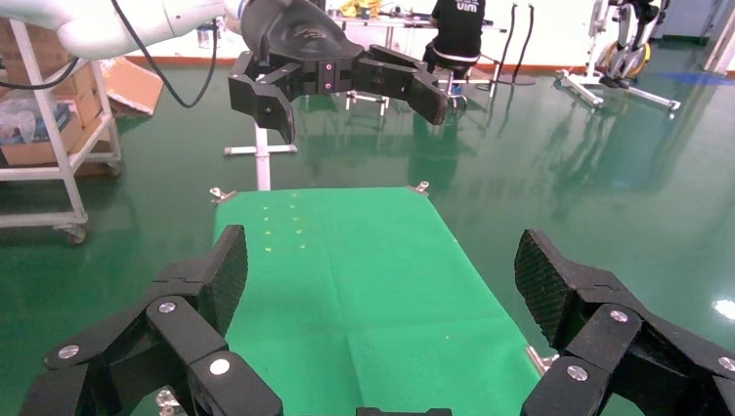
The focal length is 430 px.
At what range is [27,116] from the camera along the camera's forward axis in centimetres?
166.4

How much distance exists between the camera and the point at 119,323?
0.095 m

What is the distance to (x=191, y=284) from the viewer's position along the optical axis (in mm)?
109

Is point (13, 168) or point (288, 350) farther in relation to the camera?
point (13, 168)

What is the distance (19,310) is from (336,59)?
1838 mm

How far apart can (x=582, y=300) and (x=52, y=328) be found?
1.860 metres

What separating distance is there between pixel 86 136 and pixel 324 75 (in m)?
2.162

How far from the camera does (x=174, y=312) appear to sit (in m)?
0.096

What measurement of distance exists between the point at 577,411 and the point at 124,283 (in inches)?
76.12

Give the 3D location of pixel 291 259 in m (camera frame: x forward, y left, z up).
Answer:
(0.999, 0.179, -0.121)

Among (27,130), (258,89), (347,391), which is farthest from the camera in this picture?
(27,130)

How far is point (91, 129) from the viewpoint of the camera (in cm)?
210.7

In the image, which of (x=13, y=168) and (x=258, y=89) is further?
(x=13, y=168)

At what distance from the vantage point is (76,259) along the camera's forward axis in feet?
5.915

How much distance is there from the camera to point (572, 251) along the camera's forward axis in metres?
2.273

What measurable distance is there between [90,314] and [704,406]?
1.865 meters

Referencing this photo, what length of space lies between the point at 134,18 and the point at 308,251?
625 millimetres

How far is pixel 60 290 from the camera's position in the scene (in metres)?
1.643

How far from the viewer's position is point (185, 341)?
87mm

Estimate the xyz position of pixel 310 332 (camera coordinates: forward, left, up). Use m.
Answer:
(0.812, 0.110, -0.240)

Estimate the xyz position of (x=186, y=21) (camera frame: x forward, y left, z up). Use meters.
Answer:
(0.547, 0.235, 0.241)

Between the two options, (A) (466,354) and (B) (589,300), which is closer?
(B) (589,300)

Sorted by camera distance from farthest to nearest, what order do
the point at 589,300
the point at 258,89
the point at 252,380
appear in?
the point at 258,89 → the point at 589,300 → the point at 252,380
